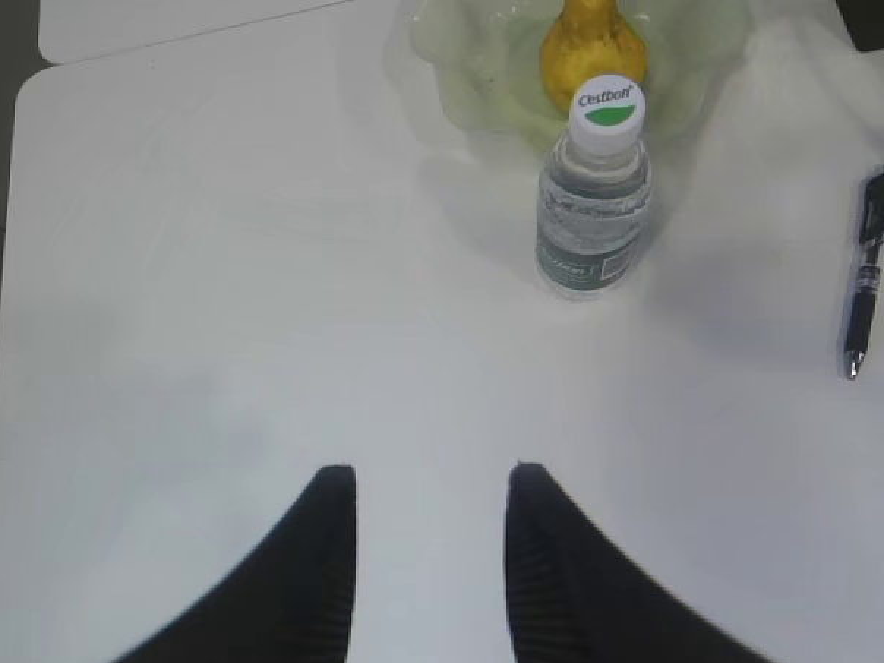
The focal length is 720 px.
1. Within the frame, could more equal-width items be lined up side by side to the left of the bottle at column 593, row 211 than to its right?
A: yes
B: no
A
2. If I flick the bottle at column 593, row 211 sideways toward whichever left-or-right border of the image is farthest, does it go left or right?
A: left
B: right
A
3. In the camera view, is neither 'the gripper is right of the black pen at column 873, row 226' nor 'the black pen at column 873, row 226 is left of the gripper' false?
A: yes
B: no
B
4. Is there more horizontal room between the black pen at column 873, row 226 and the right edge of the photo than between it and the left edge?
A: no
B: yes
A
